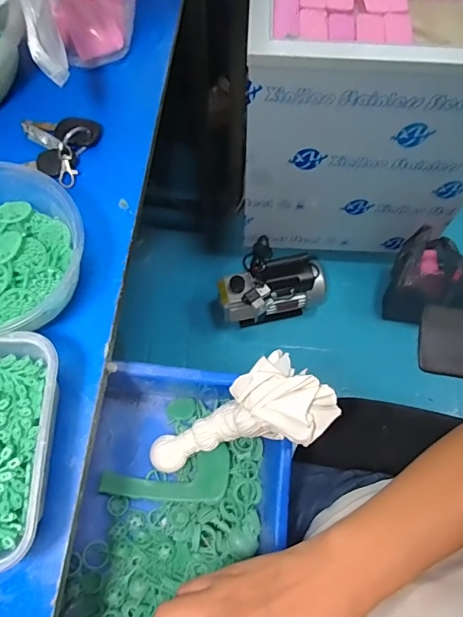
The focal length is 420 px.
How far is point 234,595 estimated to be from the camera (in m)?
0.24

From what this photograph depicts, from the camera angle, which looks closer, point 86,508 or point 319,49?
point 86,508

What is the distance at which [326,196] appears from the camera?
97.2cm

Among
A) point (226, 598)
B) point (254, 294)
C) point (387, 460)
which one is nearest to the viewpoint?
point (226, 598)

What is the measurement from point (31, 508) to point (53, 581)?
0.07 metres

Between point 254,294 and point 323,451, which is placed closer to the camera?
point 323,451

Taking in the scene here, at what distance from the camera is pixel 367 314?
1134 millimetres

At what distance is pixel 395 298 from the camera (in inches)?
41.84

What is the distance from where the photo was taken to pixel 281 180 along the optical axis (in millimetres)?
933

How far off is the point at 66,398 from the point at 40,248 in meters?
0.12

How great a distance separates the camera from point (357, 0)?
0.78 meters

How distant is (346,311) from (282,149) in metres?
0.48

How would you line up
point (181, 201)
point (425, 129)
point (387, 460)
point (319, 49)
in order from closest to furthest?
1. point (387, 460)
2. point (319, 49)
3. point (425, 129)
4. point (181, 201)

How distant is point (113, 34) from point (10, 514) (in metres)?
0.43

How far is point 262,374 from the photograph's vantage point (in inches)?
15.39

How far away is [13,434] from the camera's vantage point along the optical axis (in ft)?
0.86

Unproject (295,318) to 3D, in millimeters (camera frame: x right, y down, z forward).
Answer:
(179, 35, 1159)

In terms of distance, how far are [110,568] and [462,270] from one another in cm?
94.2

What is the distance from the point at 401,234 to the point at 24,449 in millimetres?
1019

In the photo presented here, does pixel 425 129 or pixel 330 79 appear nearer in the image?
pixel 330 79

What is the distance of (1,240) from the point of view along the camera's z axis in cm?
32.8

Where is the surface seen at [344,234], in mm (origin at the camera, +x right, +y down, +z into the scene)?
(295, -183, 1104)

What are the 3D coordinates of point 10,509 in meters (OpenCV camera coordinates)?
(-0.132, 0.123, 0.245)
